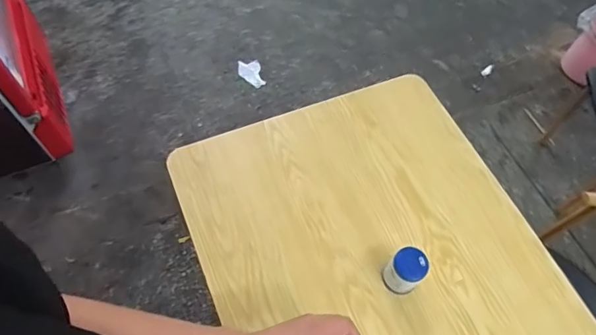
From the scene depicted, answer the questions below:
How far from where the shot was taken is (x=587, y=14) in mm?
1774

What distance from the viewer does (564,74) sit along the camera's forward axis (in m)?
1.850

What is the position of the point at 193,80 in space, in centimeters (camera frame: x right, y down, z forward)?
(-41.4, -34.4, 181.4)

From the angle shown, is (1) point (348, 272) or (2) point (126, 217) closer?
(1) point (348, 272)

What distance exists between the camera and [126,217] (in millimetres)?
1509

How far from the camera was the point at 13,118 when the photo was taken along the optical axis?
4.120 ft

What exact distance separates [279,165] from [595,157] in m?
1.499

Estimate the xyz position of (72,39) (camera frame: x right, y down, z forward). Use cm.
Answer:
(-84.5, -48.0, 171.2)

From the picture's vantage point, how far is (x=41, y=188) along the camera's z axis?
1533 mm

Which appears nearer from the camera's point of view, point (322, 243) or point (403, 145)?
point (322, 243)

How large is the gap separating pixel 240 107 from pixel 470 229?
1151 millimetres

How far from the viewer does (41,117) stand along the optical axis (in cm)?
129.9

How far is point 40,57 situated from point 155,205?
569 millimetres

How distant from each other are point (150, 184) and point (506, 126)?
1.391 m

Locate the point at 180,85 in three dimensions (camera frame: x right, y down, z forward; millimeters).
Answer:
(-460, -323, 1798)

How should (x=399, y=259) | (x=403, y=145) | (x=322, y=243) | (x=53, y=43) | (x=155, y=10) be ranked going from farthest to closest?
(x=155, y=10), (x=53, y=43), (x=403, y=145), (x=322, y=243), (x=399, y=259)

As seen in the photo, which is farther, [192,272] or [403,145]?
[192,272]

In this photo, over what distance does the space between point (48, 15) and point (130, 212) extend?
0.917m

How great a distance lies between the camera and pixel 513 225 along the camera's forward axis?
2.740 feet

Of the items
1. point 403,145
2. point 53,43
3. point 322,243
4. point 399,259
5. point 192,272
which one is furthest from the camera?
point 53,43

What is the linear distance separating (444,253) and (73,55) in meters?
1.520

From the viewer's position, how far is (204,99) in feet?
5.821

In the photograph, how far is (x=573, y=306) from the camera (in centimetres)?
81.8
